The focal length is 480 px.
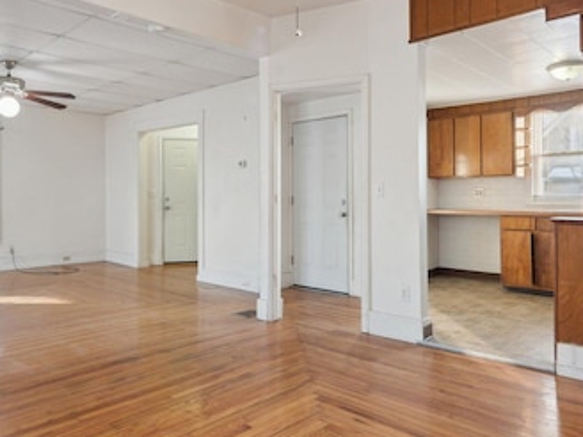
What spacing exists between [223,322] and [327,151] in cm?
240

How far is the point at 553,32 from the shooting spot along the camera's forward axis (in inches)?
155

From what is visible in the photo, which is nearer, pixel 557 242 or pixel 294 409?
pixel 294 409

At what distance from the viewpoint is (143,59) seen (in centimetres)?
476

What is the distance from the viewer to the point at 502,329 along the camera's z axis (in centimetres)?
436

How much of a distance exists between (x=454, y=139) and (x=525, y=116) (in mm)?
900

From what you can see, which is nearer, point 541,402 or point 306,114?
point 541,402

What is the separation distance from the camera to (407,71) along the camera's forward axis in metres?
3.83

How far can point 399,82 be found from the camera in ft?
12.7

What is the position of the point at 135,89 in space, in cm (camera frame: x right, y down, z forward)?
(-209, -173, 614)

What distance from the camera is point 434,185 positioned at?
24.4ft

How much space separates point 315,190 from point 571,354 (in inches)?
125

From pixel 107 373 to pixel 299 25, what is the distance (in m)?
3.22

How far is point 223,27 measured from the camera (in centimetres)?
392

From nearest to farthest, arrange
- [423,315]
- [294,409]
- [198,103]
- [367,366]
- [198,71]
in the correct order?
[294,409], [367,366], [423,315], [198,71], [198,103]

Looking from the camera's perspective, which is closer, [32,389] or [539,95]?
[32,389]

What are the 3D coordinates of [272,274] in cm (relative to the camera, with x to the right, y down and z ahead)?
(-20, 50, 445)

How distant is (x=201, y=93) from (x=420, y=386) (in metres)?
4.81

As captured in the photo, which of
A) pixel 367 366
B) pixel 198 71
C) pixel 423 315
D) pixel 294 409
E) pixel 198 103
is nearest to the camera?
pixel 294 409

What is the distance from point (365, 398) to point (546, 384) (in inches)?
45.3

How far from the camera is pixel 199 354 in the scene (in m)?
3.45

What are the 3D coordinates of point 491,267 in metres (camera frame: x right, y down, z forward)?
(2.64, 0.63, 6.88)

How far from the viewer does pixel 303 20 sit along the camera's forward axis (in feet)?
14.0
